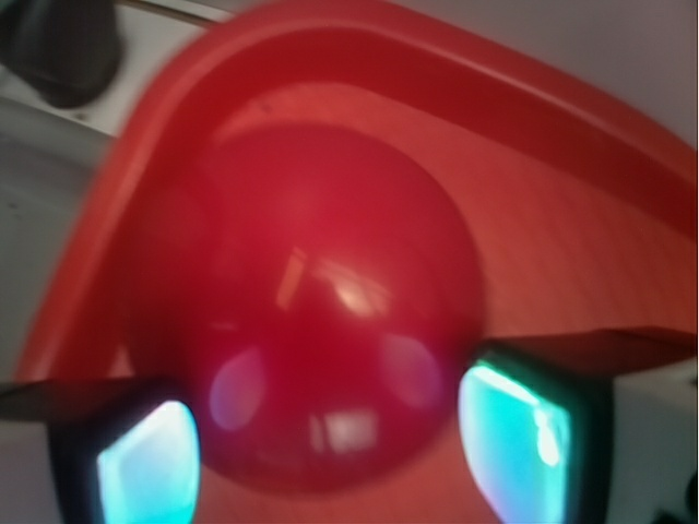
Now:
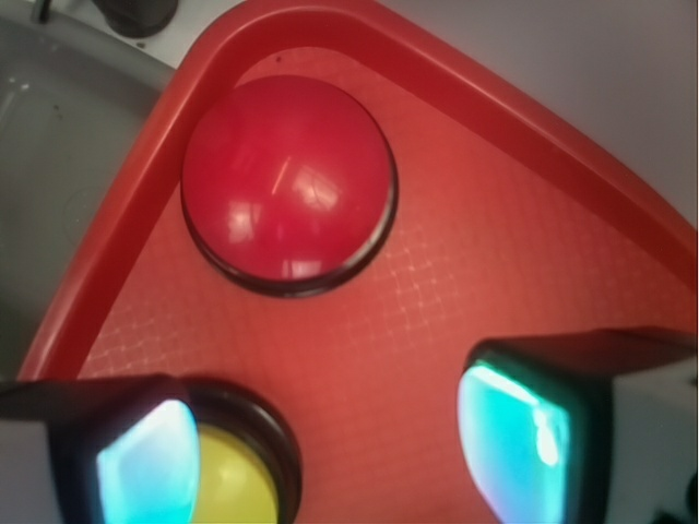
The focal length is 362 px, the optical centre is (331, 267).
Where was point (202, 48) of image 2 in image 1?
[150, 103]
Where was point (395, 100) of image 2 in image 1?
[438, 138]
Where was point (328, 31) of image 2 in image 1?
[329, 56]
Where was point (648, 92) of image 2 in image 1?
out of view
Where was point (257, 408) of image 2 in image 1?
out of view
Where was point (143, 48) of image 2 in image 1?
[84, 120]
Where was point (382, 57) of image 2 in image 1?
[411, 80]
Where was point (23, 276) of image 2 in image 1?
out of view
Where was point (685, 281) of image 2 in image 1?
out of view
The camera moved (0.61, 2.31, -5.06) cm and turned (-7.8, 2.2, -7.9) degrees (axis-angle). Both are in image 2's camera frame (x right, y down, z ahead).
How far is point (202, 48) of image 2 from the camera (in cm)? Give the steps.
Match in image 1: (150, 103)
Lens distortion: too large to triangulate
Estimated depth ≈ 13.1 cm
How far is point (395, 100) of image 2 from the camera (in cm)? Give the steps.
Match in image 1: (438, 138)
Lens distortion: small
Corrected for the turn = (438, 138) rotated by (7.8, -2.2, 7.9) degrees = (450, 98)
Parallax in x = 450 − 395 = 55 px
Pixels from centre = 450 − 331 = 119 px
Depth = (focal length × move right − pixels from centre × move ahead) / parallax = (362 × 0.61 − 119 × (-5.06)) / 55 = (220.82 − (-602.14)) / 55 = 822.96 / 55 = 15.0 cm
